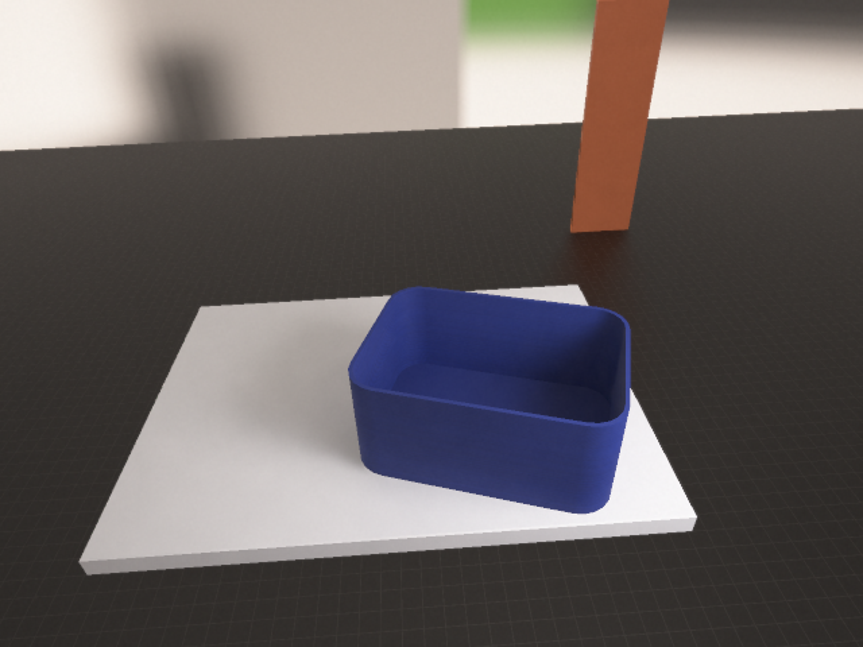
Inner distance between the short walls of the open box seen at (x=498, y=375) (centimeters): 32
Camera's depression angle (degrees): 35
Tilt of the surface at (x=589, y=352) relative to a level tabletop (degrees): 90
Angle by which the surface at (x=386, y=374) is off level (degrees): 90
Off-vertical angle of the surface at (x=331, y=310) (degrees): 90
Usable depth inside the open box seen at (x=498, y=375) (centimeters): 14
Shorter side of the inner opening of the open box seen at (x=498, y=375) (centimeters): 22
